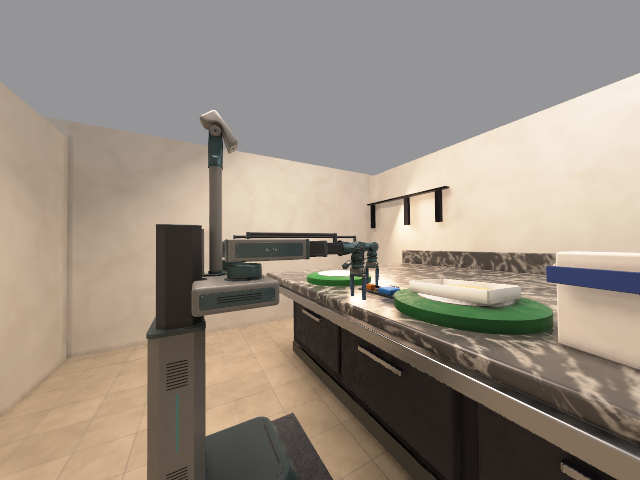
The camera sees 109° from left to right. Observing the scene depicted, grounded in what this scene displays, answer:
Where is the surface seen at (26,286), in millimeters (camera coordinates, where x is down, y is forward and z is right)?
(384, 1877, -2425)

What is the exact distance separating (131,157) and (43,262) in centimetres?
140.9

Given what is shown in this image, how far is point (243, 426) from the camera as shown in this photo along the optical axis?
3.906ft

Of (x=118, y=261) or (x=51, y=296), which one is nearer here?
(x=51, y=296)

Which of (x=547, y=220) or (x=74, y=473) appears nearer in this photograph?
(x=74, y=473)

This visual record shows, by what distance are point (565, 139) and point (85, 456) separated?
4409 mm

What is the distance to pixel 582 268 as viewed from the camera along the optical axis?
60.4 centimetres

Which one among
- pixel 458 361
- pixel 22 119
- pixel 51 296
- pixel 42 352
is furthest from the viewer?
pixel 51 296

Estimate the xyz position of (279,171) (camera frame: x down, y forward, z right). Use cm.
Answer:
(-110.9, 368.1, -65.6)

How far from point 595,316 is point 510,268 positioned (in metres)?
2.123

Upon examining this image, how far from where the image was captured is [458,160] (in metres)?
3.064

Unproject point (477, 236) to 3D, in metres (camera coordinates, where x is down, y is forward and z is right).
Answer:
(-0.044, 2.860, 1.982)

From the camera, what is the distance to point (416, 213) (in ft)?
11.950

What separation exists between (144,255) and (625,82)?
5.014 m

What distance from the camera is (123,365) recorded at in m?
2.306

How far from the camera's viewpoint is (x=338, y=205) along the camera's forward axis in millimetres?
4226

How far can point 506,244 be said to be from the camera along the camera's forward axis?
102.18 inches

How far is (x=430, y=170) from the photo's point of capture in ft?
11.240

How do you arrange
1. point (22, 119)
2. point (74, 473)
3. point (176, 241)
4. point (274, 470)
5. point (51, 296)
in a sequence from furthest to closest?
point (51, 296), point (22, 119), point (74, 473), point (274, 470), point (176, 241)

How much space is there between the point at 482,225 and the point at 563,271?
8.382 ft

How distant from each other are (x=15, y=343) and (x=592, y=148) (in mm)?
5073

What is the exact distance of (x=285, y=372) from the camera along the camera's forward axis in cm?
214.7
